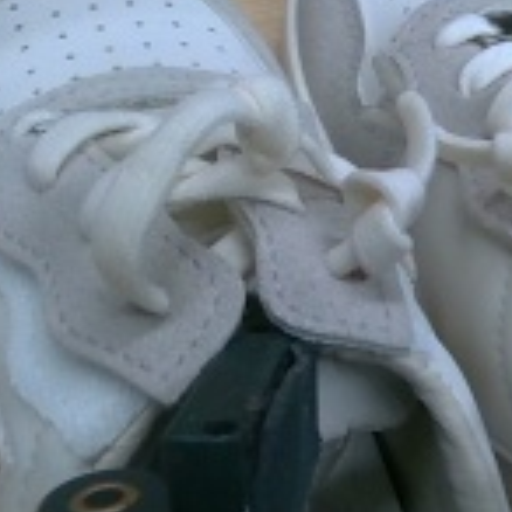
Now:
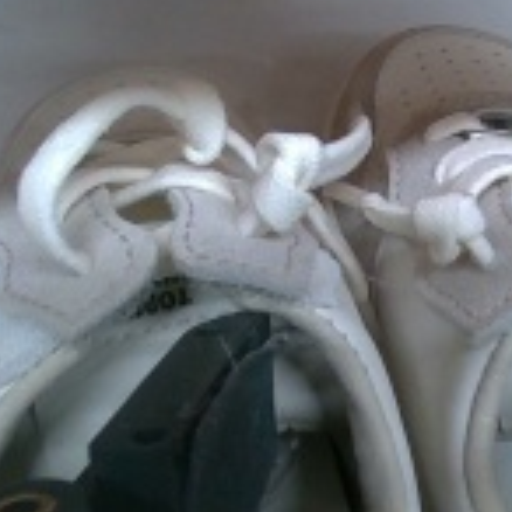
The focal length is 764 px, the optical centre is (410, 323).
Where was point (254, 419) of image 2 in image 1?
on the gripper
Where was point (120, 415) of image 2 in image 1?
on the gripper
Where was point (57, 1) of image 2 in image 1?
out of view
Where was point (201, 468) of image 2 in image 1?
on the gripper
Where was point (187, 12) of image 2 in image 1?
out of view
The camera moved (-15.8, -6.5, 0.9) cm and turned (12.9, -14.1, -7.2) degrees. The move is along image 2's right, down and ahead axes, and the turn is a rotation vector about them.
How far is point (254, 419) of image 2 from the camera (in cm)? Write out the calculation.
In image 1: it moves with the camera, so can't triangulate
Depth by eye ≈ 8.4 cm
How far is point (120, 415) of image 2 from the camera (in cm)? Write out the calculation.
In image 1: it moves with the camera, so can't triangulate
Depth by eye ≈ 7.2 cm
